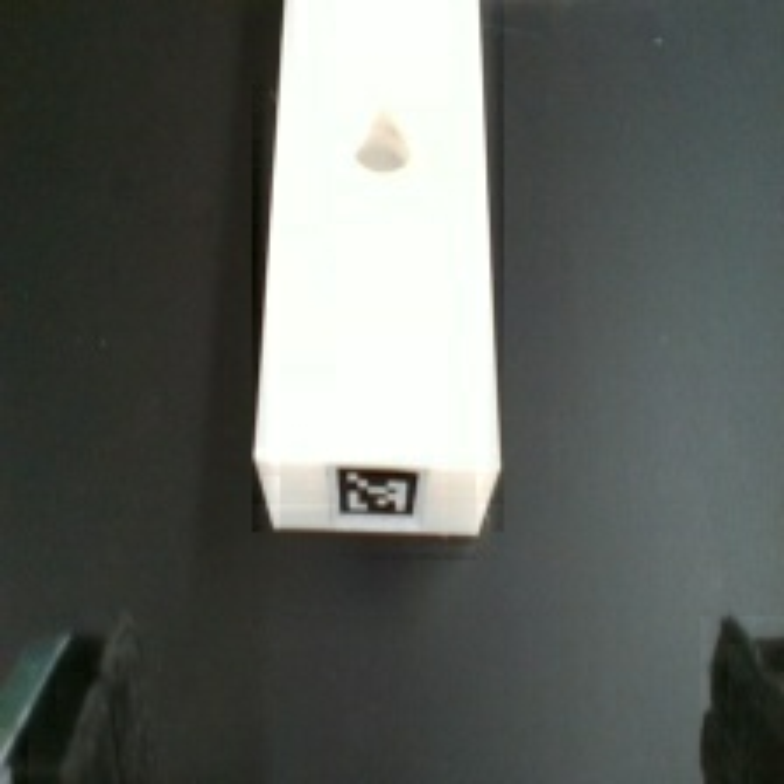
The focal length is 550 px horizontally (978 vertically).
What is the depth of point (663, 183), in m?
0.194
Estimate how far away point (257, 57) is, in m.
0.199
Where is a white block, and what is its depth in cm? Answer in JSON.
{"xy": [379, 411], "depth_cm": 13.2}
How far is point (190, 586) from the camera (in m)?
0.150
